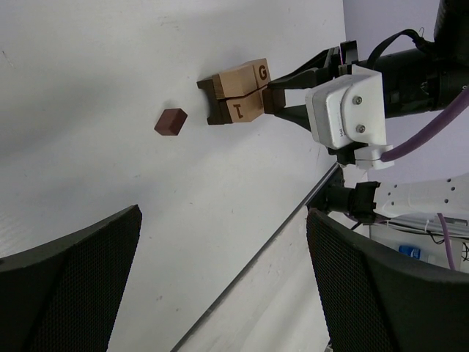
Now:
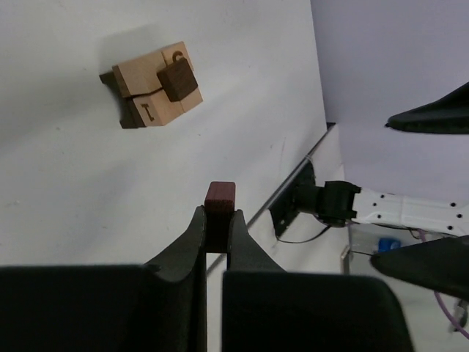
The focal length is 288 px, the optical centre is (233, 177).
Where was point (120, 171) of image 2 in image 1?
[204, 158]
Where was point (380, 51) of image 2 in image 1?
hidden
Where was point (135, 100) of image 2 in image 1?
[228, 101]
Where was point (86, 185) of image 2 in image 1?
[182, 167]
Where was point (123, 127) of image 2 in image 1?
[209, 123]
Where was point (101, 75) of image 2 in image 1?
[198, 82]
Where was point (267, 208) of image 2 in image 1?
[304, 204]
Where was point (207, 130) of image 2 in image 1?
[264, 131]
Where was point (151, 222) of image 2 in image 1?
[221, 204]
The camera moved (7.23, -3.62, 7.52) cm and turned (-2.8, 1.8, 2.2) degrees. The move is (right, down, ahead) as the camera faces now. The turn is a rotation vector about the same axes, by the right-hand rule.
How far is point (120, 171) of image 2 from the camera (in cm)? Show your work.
In image 1: (204, 158)
Lens distortion: small
With the camera's turn undone = (204, 158) rotated by (2.8, -1.8, -2.2) degrees = (194, 145)
Disparity in x = 194 − 120 = 74 px
Pixels from centre = 194 − 233 = -39 px
Depth = (focal length × move right − pixels from centre × move ahead) ÷ disparity = (288 × 7.23 − (-39) × 7.52) ÷ 74 = (2082.24 − (-293.28)) ÷ 74 = 2375.52 ÷ 74 = 32.1 cm
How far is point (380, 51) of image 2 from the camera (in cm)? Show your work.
In image 1: hidden, so can't triangulate
Depth ≈ 64.2 cm
